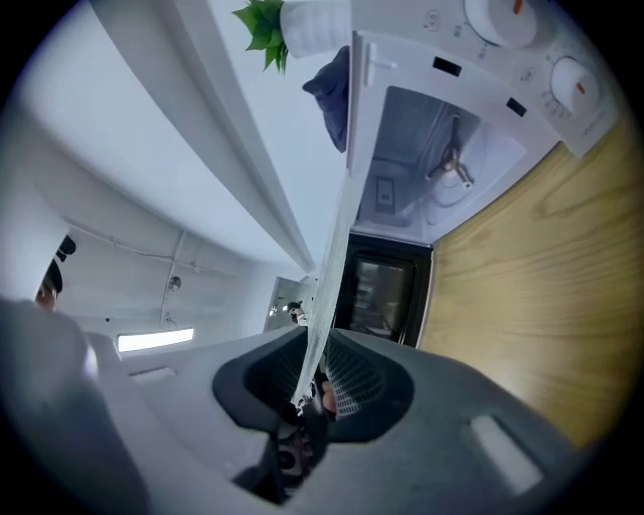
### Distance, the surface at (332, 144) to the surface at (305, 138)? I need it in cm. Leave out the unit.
9.6

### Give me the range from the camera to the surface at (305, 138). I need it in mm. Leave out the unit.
448

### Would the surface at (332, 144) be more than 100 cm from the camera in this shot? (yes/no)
No

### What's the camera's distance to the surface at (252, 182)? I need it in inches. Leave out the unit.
26.1

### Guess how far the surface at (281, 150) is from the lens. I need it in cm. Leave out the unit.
51.3

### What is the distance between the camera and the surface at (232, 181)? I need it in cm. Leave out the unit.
54.7

